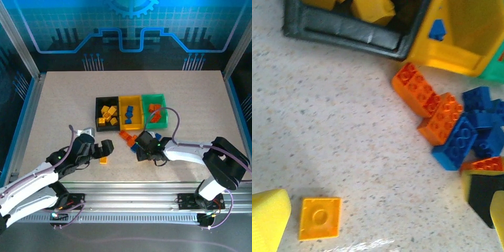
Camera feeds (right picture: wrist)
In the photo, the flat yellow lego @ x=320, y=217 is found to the left of the gripper.
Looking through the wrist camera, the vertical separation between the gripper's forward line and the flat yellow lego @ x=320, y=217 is 7 cm down.
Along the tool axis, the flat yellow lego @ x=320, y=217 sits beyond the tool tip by 5 cm.
